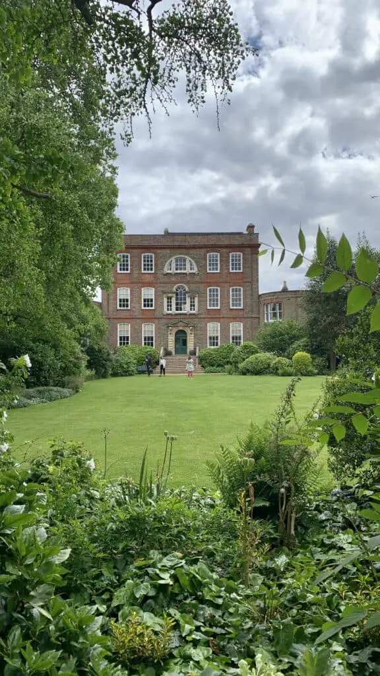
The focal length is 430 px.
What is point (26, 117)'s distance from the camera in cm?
1033

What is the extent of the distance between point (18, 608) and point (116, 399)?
15.2 metres

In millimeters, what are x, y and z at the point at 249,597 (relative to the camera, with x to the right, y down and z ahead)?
(368, 1612, 2699)

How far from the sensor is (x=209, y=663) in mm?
2014

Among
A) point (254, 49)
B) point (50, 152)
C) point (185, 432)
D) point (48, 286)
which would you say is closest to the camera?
point (50, 152)

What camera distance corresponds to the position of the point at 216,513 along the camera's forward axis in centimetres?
369

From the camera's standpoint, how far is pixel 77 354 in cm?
2145

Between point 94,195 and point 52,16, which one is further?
point 94,195

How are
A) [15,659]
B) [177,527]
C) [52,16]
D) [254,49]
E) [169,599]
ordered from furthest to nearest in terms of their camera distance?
[254,49] → [52,16] → [177,527] → [169,599] → [15,659]

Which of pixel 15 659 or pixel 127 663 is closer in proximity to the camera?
pixel 15 659

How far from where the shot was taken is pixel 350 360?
4902 mm

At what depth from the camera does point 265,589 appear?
2.75 m

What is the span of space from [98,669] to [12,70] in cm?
495

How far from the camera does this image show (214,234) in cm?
4069

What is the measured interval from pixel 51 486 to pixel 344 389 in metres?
2.99

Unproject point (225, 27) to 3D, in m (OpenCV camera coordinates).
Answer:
(0.54, -4.67, 6.52)

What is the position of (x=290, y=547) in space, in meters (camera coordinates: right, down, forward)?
(0.82, 1.71, 3.54)

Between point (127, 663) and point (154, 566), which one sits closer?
point (127, 663)

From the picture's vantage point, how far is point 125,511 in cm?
335

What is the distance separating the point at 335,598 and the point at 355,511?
5.10 feet

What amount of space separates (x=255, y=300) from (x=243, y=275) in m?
2.59

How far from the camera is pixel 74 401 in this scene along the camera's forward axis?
649 inches

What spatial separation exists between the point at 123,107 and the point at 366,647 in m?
8.15
